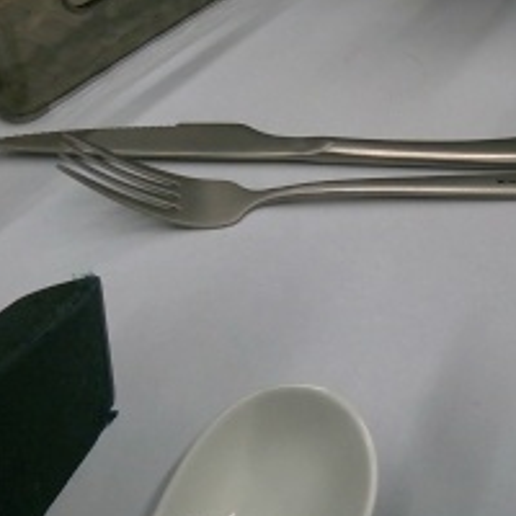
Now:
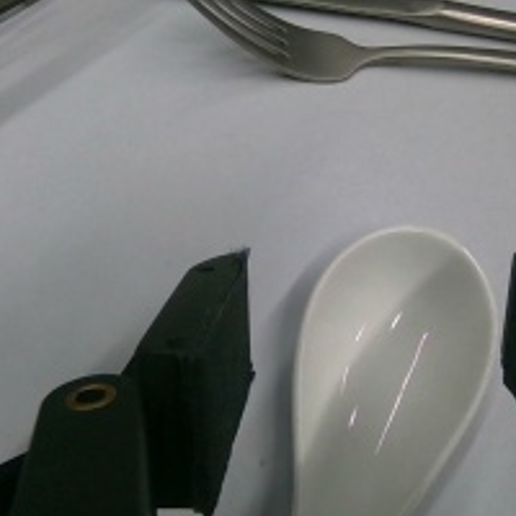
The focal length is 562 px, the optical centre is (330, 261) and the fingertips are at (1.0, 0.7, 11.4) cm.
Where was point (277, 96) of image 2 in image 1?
[166, 247]
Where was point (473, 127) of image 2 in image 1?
[359, 256]
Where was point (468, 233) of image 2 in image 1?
[348, 364]
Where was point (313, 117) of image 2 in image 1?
[199, 263]
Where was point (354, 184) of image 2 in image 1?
[235, 327]
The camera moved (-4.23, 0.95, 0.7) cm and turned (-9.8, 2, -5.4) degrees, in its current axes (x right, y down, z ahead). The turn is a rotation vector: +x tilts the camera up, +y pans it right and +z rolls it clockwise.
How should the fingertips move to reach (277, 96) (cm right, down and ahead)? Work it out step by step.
In image 1: (166, 247)
Lens distortion: small
With the camera's turn undone = (166, 247) rotated by (9.8, -2, 5.4) degrees = (147, 132)
Parallax in x = 147 - 277 = -130 px
Pixels from centre = 147 - 330 = -183 px
Depth = (focal length * move right - pixels from centre * move ahead) / parallax = (562 * (-4.23) - (-183) * 0.7) / (-130) = (-2377.26 - (-128.1)) / (-130) = -2249.16 / (-130) = 17.3 cm
Right of the camera = (x - centre x) * depth / focal length = (277 - 330) * 17.3 / 562 = -1.6 cm
Down from the camera = (y - centre y) * depth / focal length = (96 - 261) * 17.3 / 562 = -5.1 cm
Offset = (right, down, depth) - fingertips = (-1.6, -5.1, 17.3) - (1.0, 0.7, 11.4) = (-2.6, -5.8, 5.9) cm
Between the fingers? no
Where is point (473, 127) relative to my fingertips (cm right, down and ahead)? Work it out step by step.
In image 1: (359, 256)
Lens distortion: small
With the camera's turn undone = (359, 256) rotated by (9.8, -2, 5.4) degrees = (345, 161)
Parallax in x = 345 - 473 = -128 px
Pixels from centre = 345 - 330 = 15 px
Depth = (focal length * move right - pixels from centre * move ahead) / parallax = (562 * (-4.23) - 15 * 0.7) / (-128) = (-2377.26 - 10.5) / (-128) = -2387.76 / (-128) = 18.7 cm
Right of the camera = (x - centre x) * depth / focal length = (473 - 330) * 18.7 / 562 = 4.8 cm
Down from the camera = (y - centre y) * depth / focal length = (127 - 261) * 18.7 / 562 = -4.5 cm
Offset = (right, down, depth) - fingertips = (4.8, -4.5, 18.7) - (1.0, 0.7, 11.4) = (3.8, -5.2, 7.3) cm
Between the fingers? no
